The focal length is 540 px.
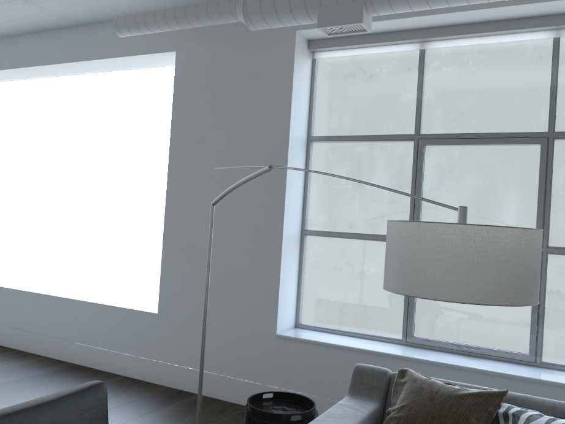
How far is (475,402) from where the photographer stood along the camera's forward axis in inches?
99.8

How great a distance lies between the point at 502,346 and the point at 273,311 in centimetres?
1571

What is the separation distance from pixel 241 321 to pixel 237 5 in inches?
92.4

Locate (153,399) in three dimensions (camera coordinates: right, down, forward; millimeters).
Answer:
(-1008, 1464, 4265)

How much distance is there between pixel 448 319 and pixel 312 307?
4.62m

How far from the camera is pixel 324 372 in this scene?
396 cm

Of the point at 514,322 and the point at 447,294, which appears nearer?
the point at 447,294

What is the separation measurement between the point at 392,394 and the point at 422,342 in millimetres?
1229

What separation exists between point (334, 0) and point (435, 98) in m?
15.9

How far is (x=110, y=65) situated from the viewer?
535cm

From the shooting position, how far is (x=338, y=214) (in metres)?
16.6

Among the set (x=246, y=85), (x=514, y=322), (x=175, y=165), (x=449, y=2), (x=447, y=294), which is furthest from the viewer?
(x=514, y=322)

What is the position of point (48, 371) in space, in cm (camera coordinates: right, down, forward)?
(-206, 141, 482)

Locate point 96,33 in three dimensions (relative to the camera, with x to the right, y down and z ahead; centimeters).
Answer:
(-177, -170, 520)

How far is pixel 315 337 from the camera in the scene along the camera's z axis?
4.12m

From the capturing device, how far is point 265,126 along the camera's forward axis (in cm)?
430

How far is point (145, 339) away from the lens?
15.6 ft

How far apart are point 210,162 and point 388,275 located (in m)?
3.16

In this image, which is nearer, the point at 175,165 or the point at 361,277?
the point at 175,165

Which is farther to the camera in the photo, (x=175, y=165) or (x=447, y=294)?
(x=175, y=165)

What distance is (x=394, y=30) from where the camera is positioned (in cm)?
407

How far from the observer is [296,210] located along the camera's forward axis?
4366 millimetres

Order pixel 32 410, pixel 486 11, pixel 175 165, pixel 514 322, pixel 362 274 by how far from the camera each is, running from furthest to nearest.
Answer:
pixel 514 322
pixel 362 274
pixel 175 165
pixel 486 11
pixel 32 410
